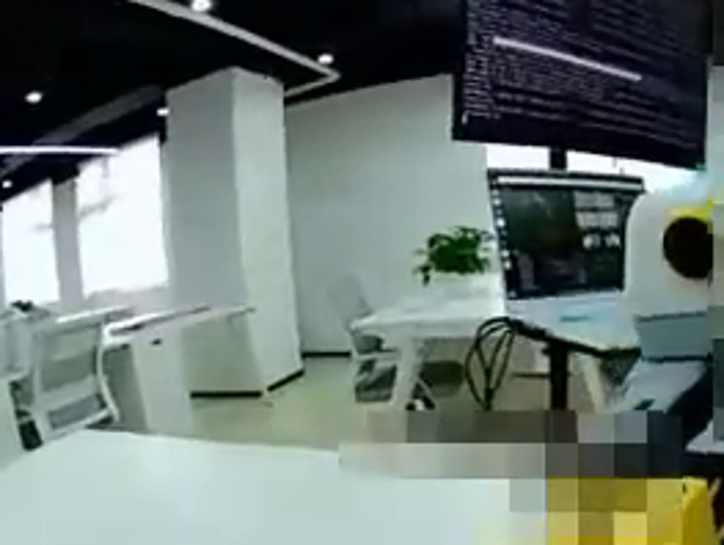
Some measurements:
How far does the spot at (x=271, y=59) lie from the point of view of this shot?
Approximately 466.3 cm.
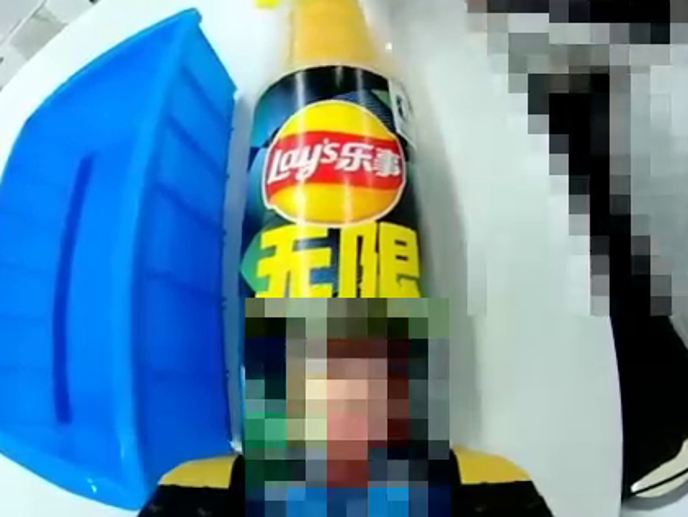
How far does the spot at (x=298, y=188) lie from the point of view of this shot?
Approximately 9.5 cm.
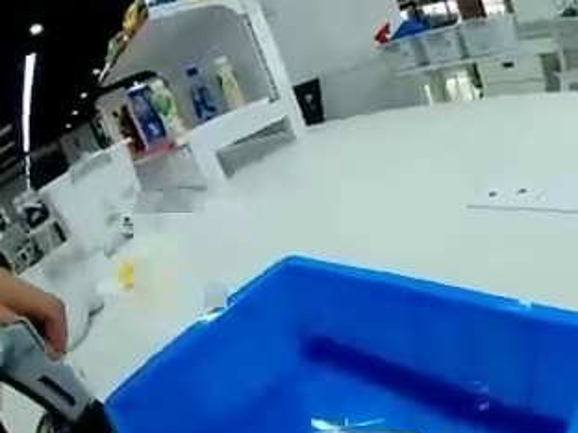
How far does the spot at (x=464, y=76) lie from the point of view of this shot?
Approximately 226.2 cm.
